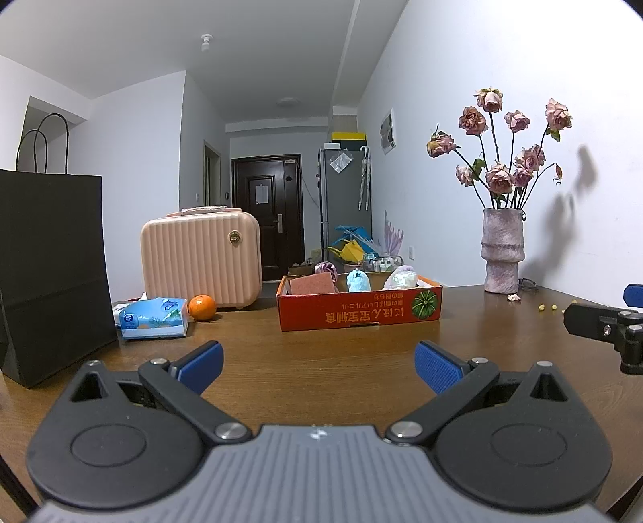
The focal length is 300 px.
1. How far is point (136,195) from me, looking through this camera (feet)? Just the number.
8.6
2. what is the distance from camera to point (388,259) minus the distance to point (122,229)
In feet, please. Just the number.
-1.2
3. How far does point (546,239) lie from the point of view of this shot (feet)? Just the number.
2.5
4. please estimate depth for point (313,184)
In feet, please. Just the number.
16.2
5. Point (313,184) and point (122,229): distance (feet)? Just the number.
10.4
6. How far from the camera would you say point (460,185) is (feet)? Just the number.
4.4
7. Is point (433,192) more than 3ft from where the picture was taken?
Yes
